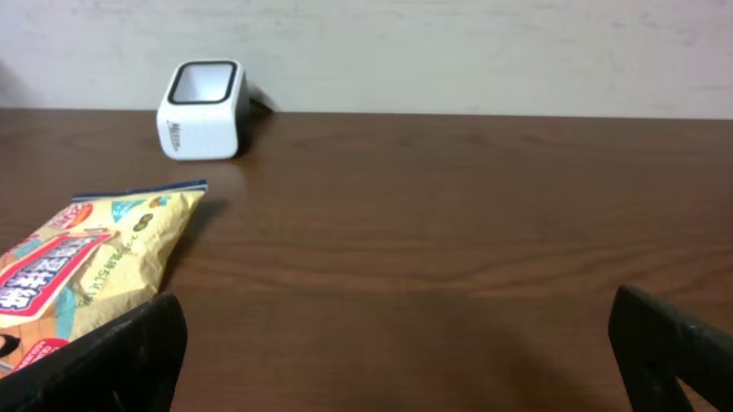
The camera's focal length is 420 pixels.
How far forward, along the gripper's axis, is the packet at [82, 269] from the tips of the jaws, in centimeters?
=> 16.5 centimeters.
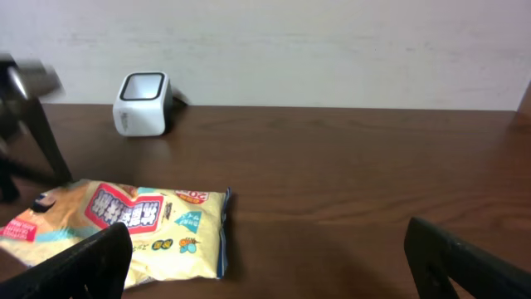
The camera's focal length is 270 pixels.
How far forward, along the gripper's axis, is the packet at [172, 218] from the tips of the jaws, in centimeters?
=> 13.7 centimeters.
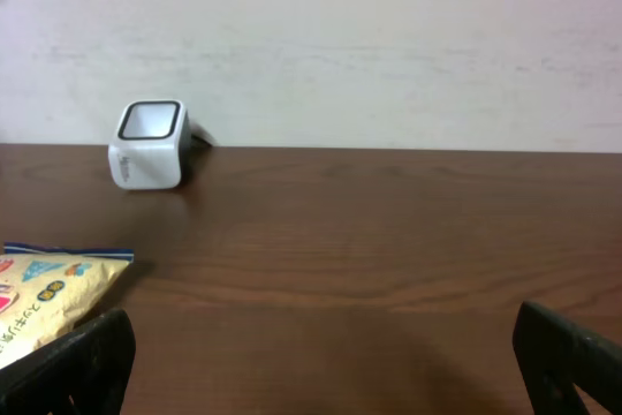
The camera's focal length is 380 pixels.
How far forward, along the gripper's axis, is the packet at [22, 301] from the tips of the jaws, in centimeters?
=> 14.6 centimeters.
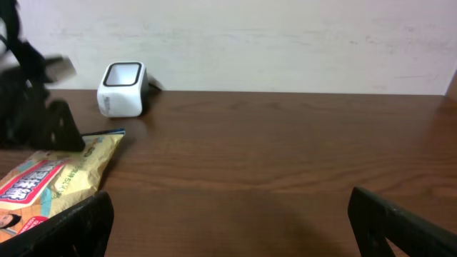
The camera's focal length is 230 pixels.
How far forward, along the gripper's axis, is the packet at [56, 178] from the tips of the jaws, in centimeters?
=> 16.4 centimeters.
